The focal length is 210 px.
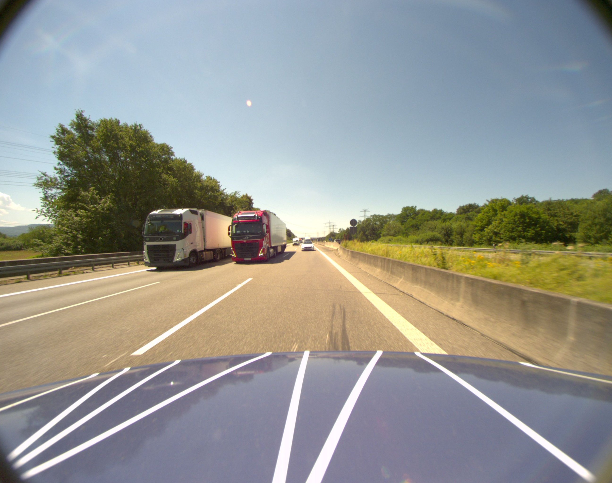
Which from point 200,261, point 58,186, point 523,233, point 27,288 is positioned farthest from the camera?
point 523,233

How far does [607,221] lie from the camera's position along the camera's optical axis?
1153 inches

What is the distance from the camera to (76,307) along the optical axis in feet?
19.6

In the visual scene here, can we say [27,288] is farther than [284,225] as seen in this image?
No

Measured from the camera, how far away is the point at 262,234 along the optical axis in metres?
15.3

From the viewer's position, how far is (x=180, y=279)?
10.1 m

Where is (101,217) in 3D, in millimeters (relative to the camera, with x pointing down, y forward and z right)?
(-2353, 19297, -18491)

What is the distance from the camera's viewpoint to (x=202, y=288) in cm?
796

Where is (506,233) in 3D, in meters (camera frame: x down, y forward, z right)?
(-1.98, 40.29, 37.35)

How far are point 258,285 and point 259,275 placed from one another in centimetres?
246

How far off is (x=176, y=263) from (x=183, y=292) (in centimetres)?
656

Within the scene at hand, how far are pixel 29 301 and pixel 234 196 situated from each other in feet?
205

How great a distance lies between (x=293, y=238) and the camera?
3067 inches

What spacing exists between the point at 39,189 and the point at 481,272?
109 ft

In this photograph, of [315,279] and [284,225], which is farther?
[284,225]

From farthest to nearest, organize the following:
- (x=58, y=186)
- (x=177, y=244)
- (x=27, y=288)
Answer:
(x=58, y=186) → (x=177, y=244) → (x=27, y=288)

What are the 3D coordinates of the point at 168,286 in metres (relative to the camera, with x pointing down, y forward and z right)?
(1.68, 8.40, -5.44)

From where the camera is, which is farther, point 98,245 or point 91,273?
point 98,245

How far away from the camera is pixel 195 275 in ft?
36.4

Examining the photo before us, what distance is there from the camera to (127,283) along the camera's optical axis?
31.5 feet

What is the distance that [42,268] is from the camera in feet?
35.1

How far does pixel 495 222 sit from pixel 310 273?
5040 cm

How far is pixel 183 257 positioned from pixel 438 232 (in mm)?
72004
